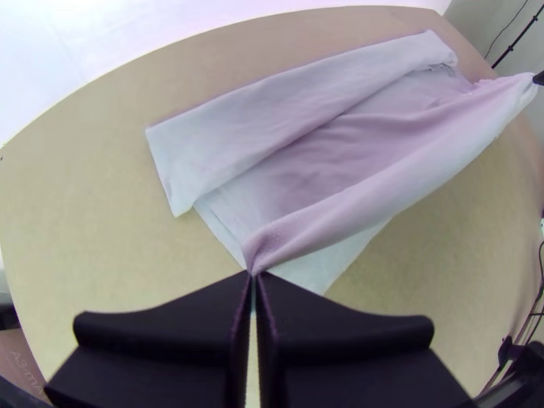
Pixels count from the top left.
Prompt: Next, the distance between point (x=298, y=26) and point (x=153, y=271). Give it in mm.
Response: About 449mm apart.

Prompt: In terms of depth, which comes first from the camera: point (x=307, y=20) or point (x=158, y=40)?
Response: The closer one is point (x=158, y=40).

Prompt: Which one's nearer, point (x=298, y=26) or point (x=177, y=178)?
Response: Looks like point (x=177, y=178).

